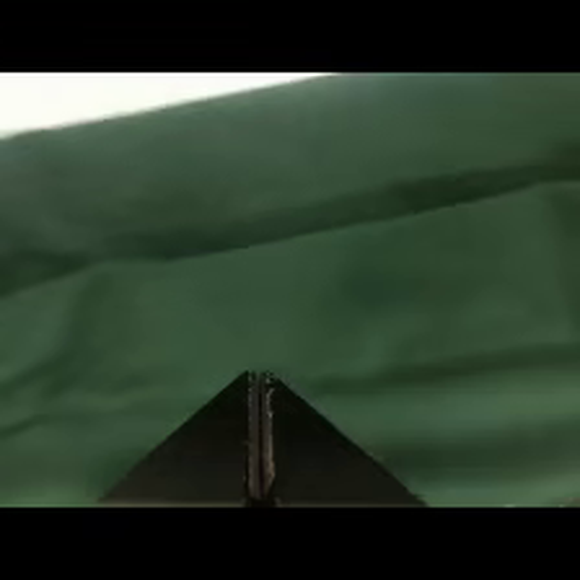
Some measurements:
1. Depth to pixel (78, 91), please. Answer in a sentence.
Pixel (78, 91) is at a depth of 22.6 cm.
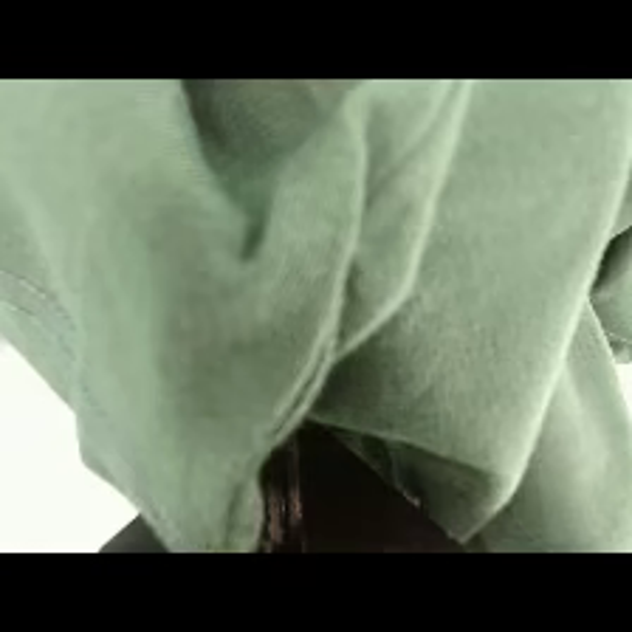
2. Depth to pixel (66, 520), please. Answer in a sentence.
Pixel (66, 520) is at a depth of 18.7 cm.
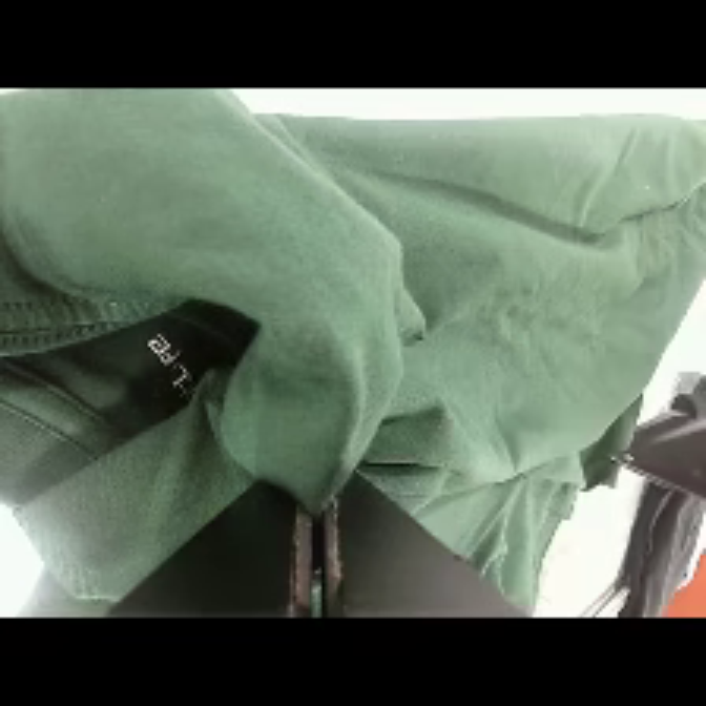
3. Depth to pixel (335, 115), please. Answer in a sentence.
Pixel (335, 115) is at a depth of 23.2 cm.
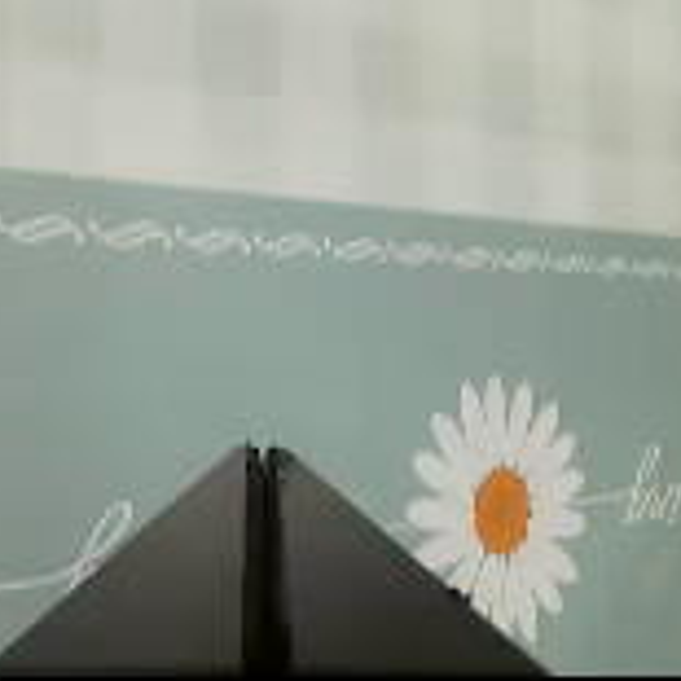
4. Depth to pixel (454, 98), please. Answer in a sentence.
Pixel (454, 98) is at a depth of 47.2 cm.
